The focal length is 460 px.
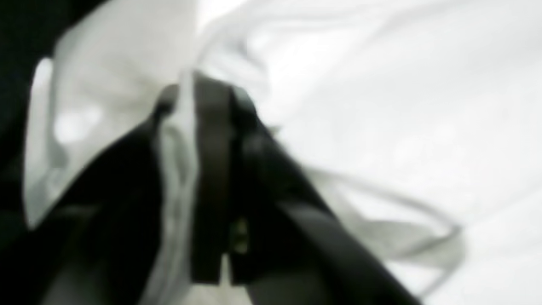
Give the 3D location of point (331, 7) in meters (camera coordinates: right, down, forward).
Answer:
(0.016, -0.040, 0.133)

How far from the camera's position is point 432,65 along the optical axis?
5.40 inches

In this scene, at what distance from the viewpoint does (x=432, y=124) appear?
14.0 centimetres

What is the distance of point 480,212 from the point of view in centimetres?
15.1

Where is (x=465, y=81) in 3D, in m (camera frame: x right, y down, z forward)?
(0.053, -0.020, 0.139)

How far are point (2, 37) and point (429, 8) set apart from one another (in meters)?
0.138

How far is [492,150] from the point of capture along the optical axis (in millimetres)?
145

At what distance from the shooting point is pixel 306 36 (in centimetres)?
13.3

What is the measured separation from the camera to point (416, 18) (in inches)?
5.29

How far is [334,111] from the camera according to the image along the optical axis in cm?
13.9

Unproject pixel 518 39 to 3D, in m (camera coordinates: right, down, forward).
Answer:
(0.067, -0.031, 0.139)

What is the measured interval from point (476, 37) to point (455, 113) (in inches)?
0.84

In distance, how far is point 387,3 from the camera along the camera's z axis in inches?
5.26

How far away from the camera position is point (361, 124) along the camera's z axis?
0.139 m
